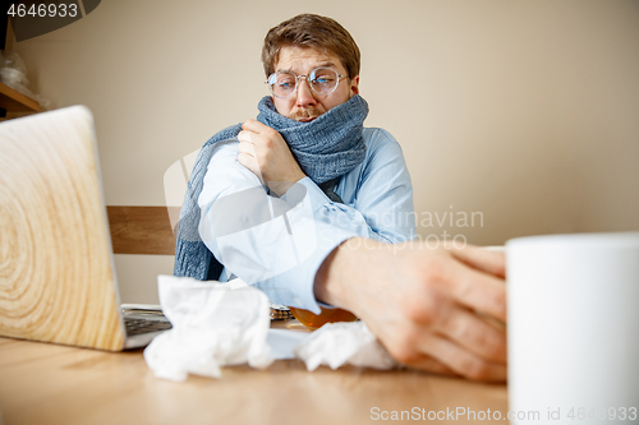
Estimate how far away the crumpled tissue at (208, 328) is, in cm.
25.3
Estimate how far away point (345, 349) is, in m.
0.252
